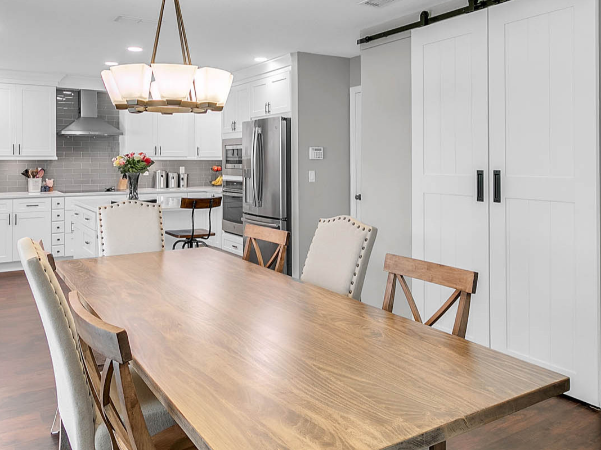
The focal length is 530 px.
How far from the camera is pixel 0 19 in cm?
386

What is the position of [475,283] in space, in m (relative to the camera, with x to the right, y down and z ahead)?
(0.59, 0.19, 1.83)

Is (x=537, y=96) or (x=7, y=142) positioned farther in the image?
(x=7, y=142)

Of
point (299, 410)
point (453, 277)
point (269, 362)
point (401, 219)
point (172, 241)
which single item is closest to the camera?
point (299, 410)

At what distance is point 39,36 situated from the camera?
438 centimetres

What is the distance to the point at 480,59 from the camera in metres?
3.30

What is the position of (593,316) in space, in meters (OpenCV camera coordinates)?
(1.54, 0.47, 2.86)

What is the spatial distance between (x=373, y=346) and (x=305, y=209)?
3673 millimetres

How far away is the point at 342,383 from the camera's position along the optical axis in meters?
1.44

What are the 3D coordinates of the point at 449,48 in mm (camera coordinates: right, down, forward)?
(1019, -1215, 3500)

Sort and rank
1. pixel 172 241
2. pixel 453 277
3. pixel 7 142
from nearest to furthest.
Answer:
pixel 453 277 → pixel 172 241 → pixel 7 142

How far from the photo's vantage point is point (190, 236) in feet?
15.7

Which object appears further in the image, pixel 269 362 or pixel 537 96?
pixel 537 96

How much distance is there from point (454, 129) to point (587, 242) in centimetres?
112

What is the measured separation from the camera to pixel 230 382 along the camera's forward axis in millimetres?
1434

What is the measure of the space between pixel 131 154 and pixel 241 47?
151cm

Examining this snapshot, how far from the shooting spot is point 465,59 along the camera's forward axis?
134 inches

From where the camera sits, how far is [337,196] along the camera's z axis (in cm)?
553

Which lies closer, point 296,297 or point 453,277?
point 453,277

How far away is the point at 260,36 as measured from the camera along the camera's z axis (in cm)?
444

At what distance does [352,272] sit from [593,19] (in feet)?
6.04

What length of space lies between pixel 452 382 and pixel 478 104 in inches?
93.3

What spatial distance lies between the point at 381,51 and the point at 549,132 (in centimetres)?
171
